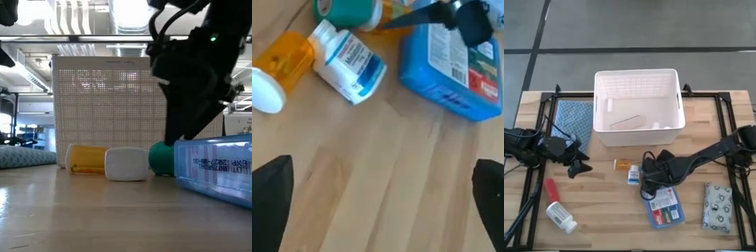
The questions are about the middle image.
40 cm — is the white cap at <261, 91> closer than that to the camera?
yes
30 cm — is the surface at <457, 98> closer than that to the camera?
no
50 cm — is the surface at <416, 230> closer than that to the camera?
yes
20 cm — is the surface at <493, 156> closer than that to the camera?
no
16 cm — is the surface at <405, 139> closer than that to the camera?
no
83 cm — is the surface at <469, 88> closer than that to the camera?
yes
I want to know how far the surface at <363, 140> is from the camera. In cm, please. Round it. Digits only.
34
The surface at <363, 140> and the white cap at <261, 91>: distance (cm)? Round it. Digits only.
12
